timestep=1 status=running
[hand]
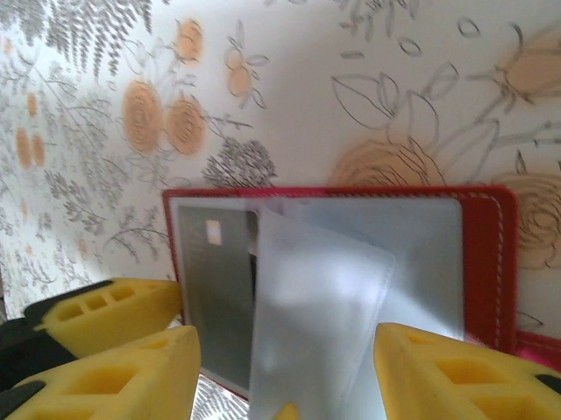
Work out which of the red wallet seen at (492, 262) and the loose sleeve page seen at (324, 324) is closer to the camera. red wallet
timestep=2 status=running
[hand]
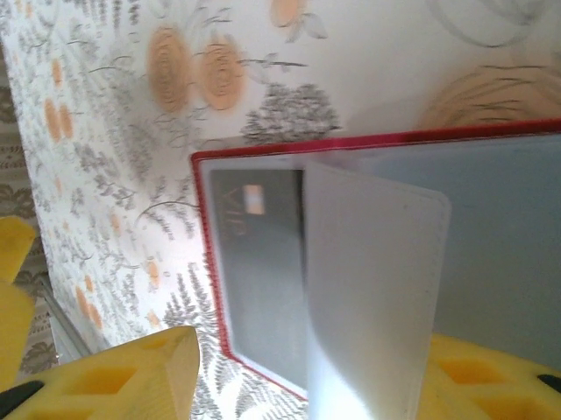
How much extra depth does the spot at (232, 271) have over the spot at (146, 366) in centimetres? 8.7
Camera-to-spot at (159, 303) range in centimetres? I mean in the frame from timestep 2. 23.6
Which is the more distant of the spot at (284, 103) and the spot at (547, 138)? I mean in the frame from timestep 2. spot at (284, 103)
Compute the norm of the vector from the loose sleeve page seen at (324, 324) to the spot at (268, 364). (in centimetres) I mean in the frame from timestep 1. 3.3
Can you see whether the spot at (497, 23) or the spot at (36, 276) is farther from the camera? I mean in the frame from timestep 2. spot at (36, 276)
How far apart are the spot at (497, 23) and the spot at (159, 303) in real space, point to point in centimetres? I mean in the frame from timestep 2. 23.5
